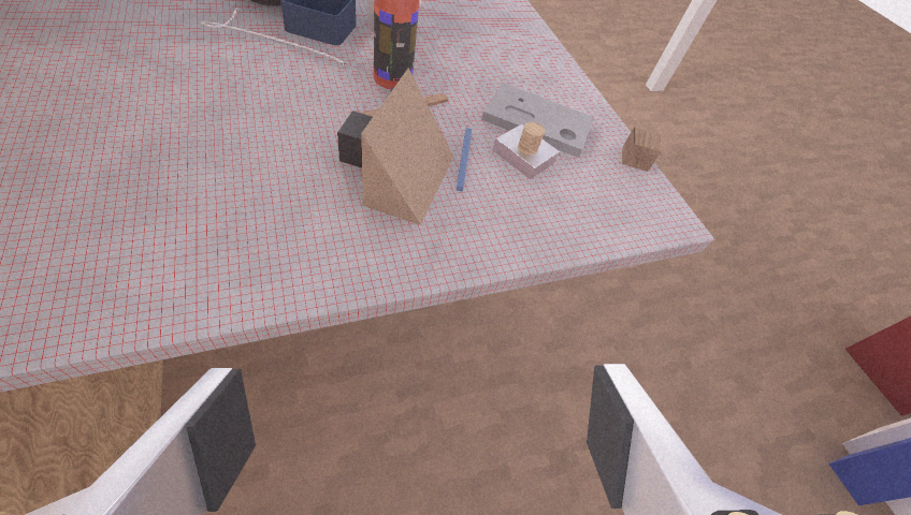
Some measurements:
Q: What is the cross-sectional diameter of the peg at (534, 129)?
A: 2.8 cm.
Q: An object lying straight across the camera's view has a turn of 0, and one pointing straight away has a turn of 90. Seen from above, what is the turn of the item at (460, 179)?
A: 84 deg.
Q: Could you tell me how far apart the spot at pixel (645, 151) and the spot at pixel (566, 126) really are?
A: 11.9 cm.
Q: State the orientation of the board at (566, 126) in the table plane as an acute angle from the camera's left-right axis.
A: 23 deg.
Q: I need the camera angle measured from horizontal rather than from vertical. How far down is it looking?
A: 53 deg.
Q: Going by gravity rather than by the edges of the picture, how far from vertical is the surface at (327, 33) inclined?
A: 0 deg.
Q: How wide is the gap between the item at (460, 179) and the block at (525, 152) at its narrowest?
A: 3.4 cm.
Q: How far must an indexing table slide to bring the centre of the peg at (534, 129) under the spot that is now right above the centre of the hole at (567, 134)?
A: 8.5 cm.
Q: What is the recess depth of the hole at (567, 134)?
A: 0.9 cm.
